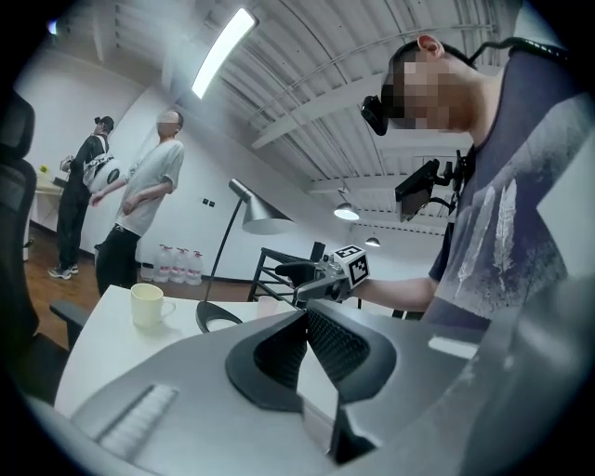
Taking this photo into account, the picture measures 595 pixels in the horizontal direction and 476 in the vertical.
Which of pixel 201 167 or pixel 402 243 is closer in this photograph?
pixel 201 167

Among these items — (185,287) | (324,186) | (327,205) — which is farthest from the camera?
(327,205)

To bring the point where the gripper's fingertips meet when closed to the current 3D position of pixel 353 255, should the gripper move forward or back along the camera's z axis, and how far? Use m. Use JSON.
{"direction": "forward", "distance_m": 0.184}

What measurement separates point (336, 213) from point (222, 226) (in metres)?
2.152

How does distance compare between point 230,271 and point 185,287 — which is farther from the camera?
point 230,271

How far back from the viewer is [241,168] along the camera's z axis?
2.387 m

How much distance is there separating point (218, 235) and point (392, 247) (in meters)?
5.306

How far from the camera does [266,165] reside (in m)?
2.713

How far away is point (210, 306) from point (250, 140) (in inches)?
114.15

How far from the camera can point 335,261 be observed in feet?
1.040

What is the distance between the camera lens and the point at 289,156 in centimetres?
285.3

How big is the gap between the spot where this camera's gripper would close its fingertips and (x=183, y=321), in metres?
0.459

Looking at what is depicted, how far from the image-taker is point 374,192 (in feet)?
10.322

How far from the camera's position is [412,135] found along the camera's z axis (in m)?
1.178

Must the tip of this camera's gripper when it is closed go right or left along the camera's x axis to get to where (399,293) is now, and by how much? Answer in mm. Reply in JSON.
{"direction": "right", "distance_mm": 247}

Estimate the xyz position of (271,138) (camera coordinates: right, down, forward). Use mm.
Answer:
(-490, -1609, 2040)

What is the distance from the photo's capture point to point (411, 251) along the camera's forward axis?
4.154m

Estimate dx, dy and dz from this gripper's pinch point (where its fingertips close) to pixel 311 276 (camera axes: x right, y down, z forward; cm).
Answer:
(1.8, 5.0, 23.0)

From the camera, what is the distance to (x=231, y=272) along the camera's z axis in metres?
2.534

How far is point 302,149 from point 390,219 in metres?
3.172

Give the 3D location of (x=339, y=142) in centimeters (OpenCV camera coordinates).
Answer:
(63.5, -153.3, 205.1)

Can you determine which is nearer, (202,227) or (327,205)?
(202,227)

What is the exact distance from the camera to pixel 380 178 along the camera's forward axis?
2.438 metres

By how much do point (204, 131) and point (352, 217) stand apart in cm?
309.5

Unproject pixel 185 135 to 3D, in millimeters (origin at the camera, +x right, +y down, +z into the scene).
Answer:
(-1854, -1597, 1580)

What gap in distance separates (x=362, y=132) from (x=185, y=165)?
2743 millimetres

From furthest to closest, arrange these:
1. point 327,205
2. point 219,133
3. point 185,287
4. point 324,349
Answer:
point 327,205 → point 219,133 → point 185,287 → point 324,349
